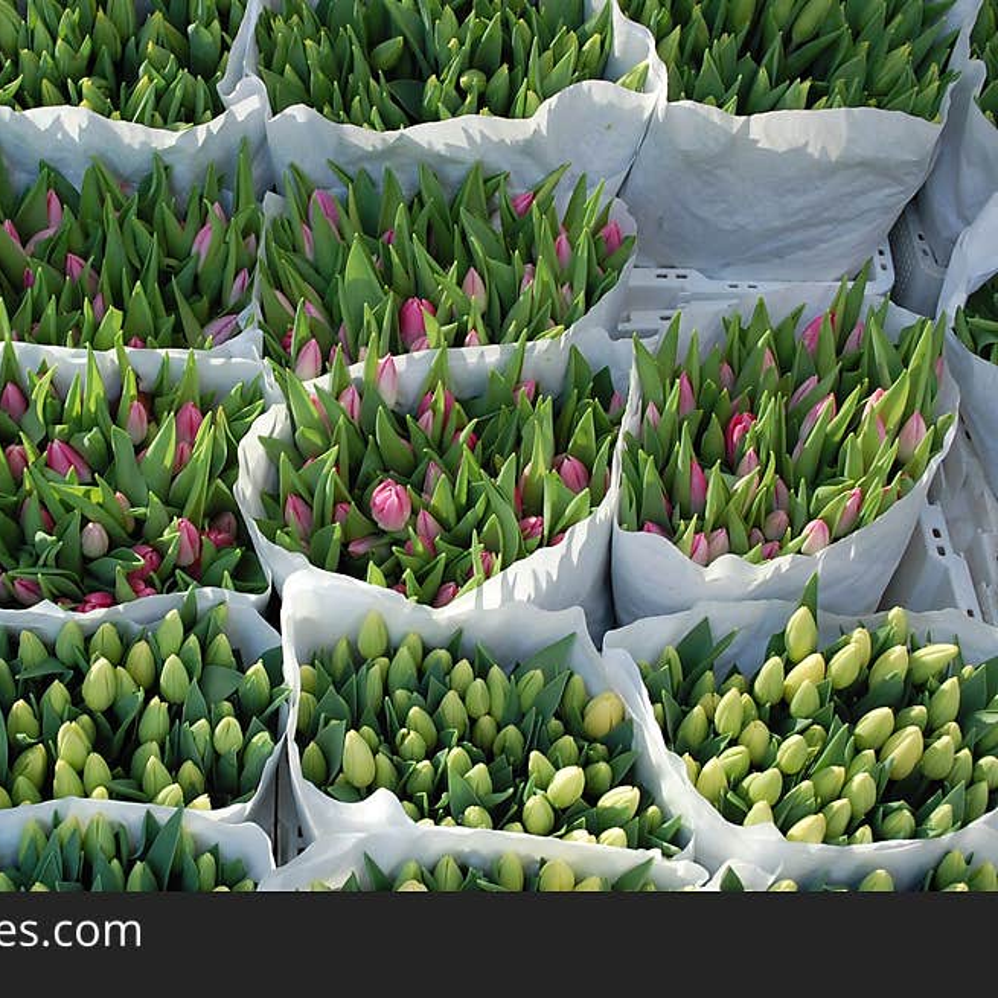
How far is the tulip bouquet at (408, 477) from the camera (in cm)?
138.6
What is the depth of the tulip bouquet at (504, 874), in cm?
116.9
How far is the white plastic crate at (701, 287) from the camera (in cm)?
177.9
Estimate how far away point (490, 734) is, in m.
1.25
